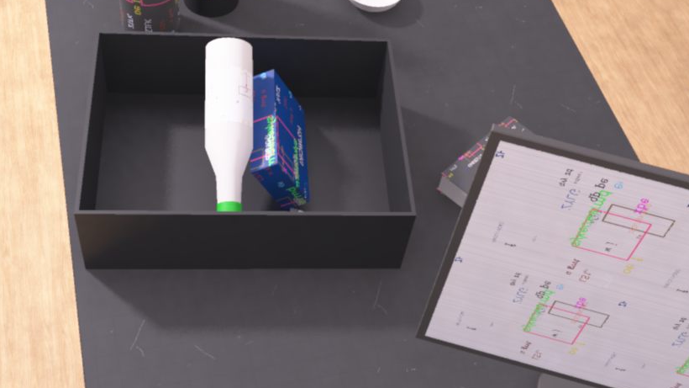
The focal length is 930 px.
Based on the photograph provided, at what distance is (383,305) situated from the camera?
1173 mm

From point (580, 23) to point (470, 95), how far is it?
1404 millimetres

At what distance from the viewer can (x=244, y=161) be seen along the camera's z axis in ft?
3.808

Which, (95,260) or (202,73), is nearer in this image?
(95,260)

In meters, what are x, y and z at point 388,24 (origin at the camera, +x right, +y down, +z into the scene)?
(0.070, -0.270, 1.484)

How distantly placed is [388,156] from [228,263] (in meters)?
0.269

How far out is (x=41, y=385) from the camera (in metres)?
1.847

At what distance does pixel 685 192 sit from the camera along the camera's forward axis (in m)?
0.722

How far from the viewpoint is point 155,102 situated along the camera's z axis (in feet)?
4.357

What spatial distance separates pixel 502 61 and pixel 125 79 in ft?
1.901

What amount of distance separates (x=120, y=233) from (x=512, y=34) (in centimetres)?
73.8

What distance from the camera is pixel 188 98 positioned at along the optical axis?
4.396 ft

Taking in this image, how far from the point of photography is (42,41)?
2402mm

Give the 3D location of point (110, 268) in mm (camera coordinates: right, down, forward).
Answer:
(-293, 93, 1157)

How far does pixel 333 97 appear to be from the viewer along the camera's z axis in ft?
4.499

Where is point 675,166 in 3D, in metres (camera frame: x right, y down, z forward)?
(0.851, -0.071, 2.393)

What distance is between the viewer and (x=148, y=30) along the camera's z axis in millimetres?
1373

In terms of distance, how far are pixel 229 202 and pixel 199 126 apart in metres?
0.213

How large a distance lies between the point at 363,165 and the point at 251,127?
19.7 cm
